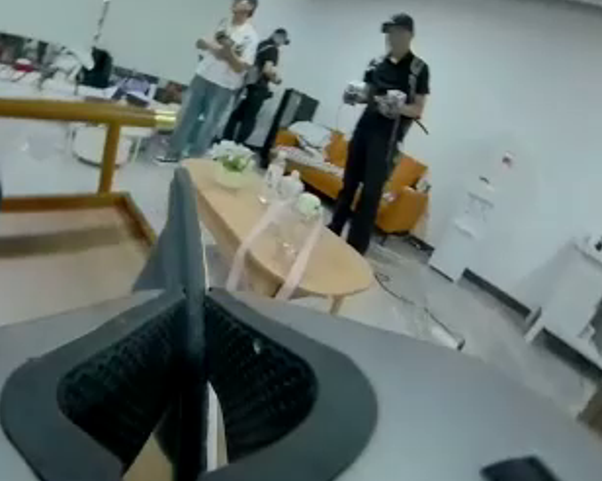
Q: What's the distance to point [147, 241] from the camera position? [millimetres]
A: Around 326 millimetres.
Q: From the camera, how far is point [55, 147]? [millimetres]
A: It's 1664 millimetres away.
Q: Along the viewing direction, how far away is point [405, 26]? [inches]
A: Somewhere near 57.1 inches.
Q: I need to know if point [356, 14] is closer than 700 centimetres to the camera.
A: Yep
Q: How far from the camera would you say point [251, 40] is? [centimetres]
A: Somewhere near 190.9 centimetres.
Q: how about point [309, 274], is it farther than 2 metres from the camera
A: Nope
